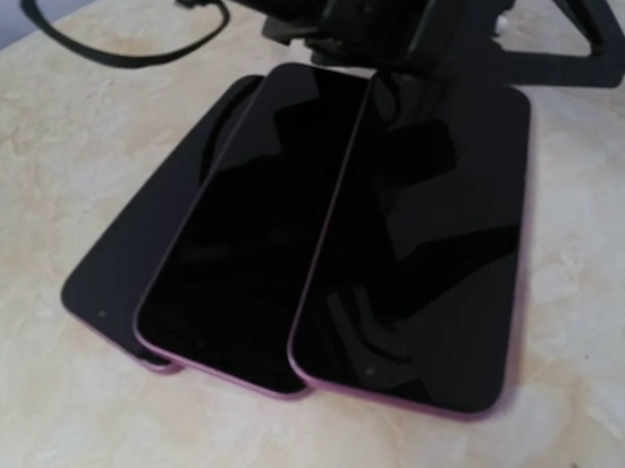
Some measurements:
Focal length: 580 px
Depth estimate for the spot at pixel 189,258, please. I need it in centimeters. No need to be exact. 21cm
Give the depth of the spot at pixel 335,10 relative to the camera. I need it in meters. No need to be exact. 0.14m
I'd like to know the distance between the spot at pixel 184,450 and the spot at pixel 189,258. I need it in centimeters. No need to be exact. 7cm
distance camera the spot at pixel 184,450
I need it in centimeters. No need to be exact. 19cm
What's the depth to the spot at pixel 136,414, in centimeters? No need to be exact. 21cm
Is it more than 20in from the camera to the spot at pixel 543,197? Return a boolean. False
